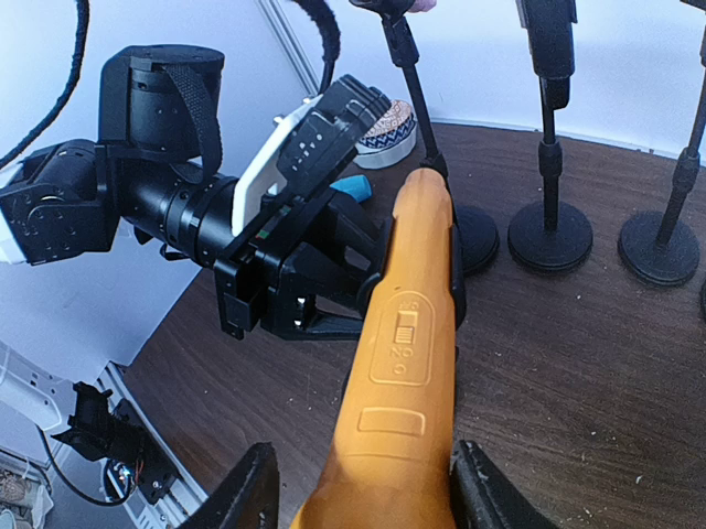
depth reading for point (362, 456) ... 8.5 cm
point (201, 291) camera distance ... 61.0 cm
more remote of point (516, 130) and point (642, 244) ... Point (516, 130)
